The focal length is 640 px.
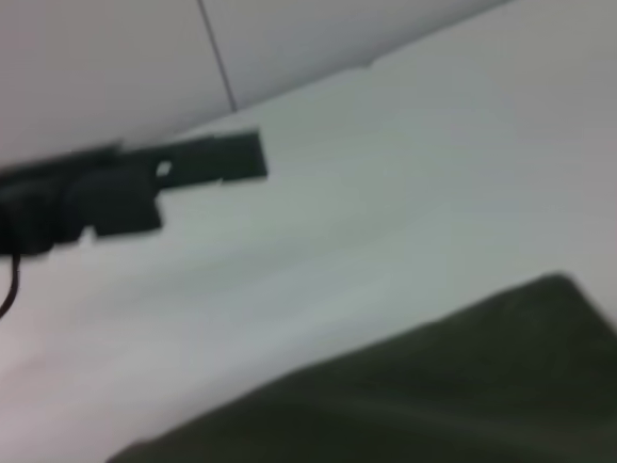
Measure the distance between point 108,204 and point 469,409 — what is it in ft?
0.59

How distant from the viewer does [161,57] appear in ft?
2.31

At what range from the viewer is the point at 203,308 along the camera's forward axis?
0.41m

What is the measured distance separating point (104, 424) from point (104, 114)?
441 millimetres

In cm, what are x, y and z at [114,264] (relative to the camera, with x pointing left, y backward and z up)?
(14.8, -49.6, -2.5)

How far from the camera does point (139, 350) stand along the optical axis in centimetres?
39.4

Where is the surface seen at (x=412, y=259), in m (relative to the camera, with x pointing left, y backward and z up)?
(-0.066, -0.407, -0.018)

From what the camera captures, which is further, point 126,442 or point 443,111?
point 443,111

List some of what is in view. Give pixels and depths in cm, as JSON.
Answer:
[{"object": "shirt", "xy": [417, 409], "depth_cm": 29.4}]

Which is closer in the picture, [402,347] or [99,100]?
[402,347]

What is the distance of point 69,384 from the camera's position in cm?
38.1

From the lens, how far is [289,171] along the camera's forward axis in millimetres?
564

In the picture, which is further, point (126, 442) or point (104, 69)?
point (104, 69)

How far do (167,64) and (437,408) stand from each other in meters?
0.54

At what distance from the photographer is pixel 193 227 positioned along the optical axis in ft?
1.70

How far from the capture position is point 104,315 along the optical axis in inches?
17.14

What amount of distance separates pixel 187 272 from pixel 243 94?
35.4 centimetres

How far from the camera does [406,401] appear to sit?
298 mm
